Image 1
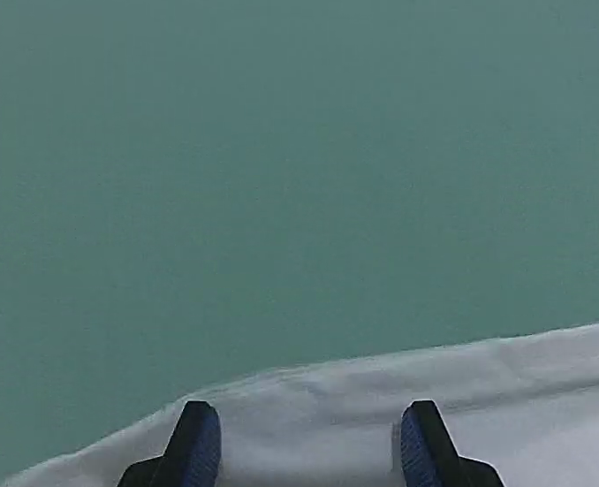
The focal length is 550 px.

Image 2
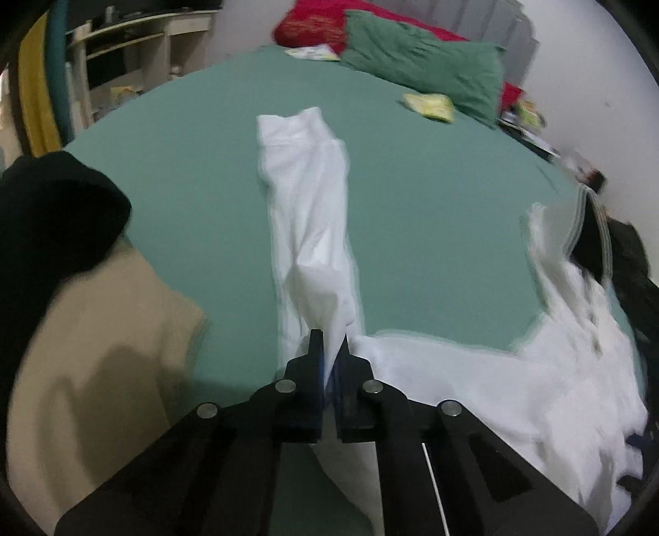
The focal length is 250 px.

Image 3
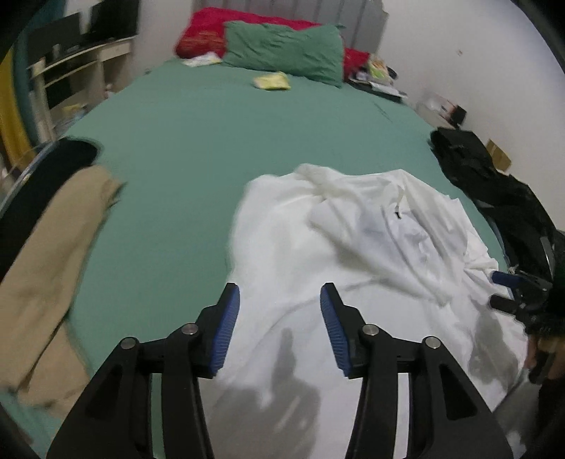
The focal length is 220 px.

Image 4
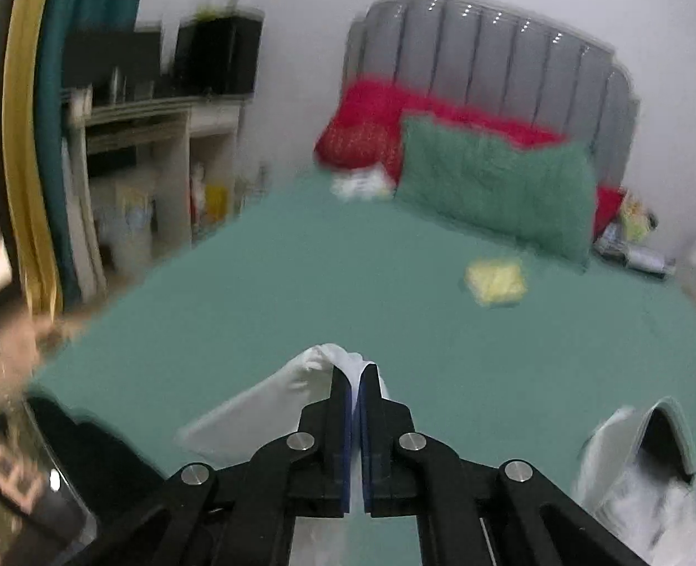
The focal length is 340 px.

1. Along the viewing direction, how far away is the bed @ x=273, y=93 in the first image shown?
7.3 in
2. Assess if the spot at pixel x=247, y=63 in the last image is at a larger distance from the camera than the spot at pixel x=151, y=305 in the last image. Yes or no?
yes
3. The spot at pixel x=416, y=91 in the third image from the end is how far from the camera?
27.1 in
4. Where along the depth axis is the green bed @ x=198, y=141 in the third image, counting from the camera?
13.5 in
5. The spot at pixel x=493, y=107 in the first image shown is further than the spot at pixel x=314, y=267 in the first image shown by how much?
1.1 in
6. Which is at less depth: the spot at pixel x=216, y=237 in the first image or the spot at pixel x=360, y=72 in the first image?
the spot at pixel x=216, y=237 in the first image
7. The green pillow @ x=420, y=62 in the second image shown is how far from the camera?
25.0 in
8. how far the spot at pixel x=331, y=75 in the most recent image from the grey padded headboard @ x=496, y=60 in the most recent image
30.9 in
